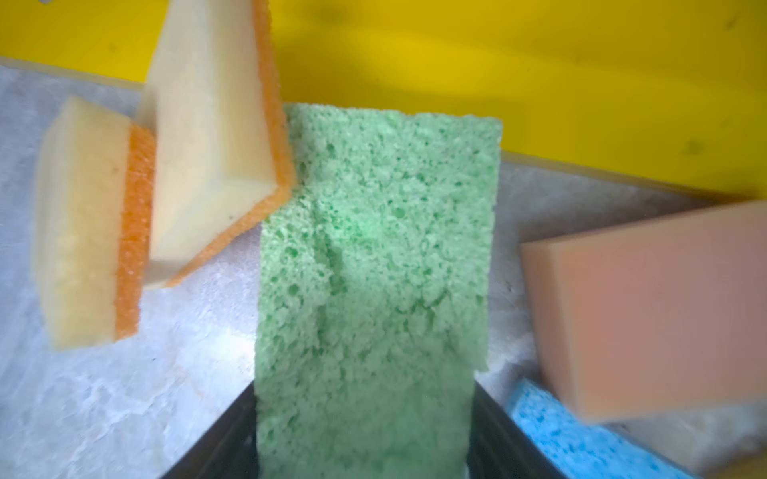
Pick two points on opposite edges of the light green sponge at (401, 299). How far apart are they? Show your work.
Real size ≈ 6.9 cm
Edges: (259, 289), (486, 305)
Size in the image = √((486 - 259)² + (305 - 289)²) = 228 px
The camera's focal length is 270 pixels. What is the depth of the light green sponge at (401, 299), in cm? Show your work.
Depth = focal length · real size / size in the image = 270 · 6.9 / 228 = 8.2 cm
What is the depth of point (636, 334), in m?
0.106
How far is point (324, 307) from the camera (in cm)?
8.5
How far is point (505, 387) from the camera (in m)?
0.139
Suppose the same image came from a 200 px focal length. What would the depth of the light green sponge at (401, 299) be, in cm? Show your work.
Depth = focal length · real size / size in the image = 200 · 6.9 / 228 = 6.1 cm
